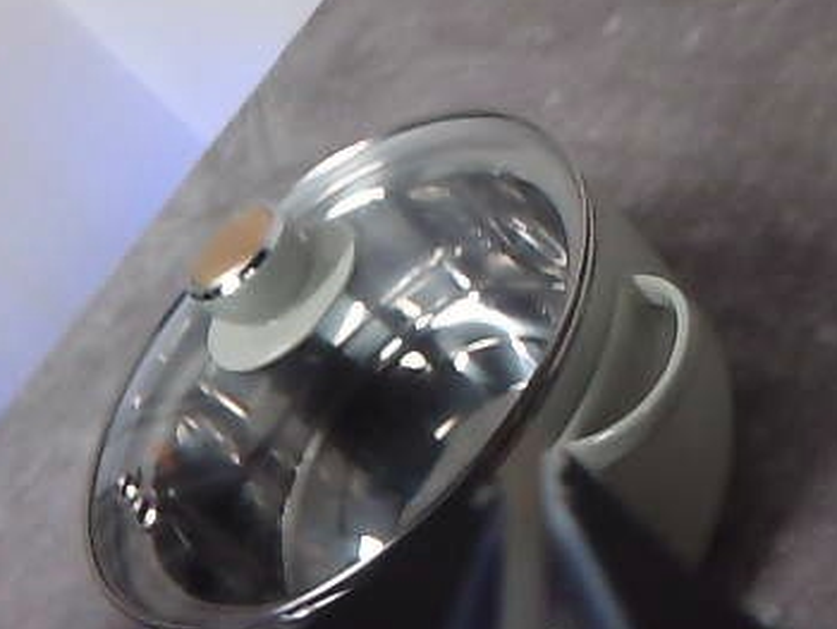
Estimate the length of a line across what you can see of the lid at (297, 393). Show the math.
True size ≈ 23.4 cm
Edges: (101, 576), (559, 149)
Size in the image = √((559 - 101)² + (576 - 149)²) = 626 px
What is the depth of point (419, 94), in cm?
83.2
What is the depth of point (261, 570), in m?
0.46
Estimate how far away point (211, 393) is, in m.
0.48
